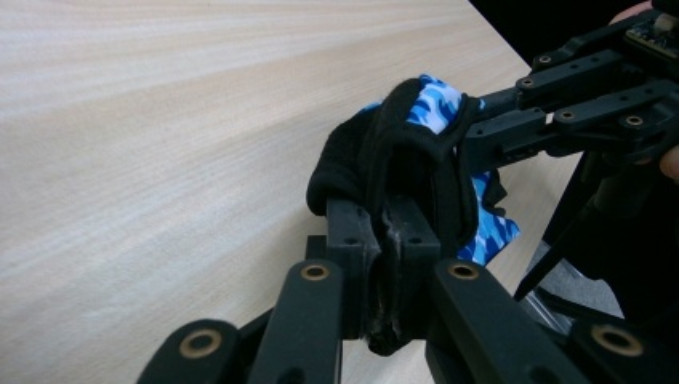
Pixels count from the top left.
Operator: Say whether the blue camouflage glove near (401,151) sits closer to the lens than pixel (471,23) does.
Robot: yes
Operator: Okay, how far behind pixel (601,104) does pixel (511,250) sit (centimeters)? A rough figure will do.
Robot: 7 centimetres
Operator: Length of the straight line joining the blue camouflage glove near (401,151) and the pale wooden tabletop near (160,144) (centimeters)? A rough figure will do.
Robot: 10 centimetres
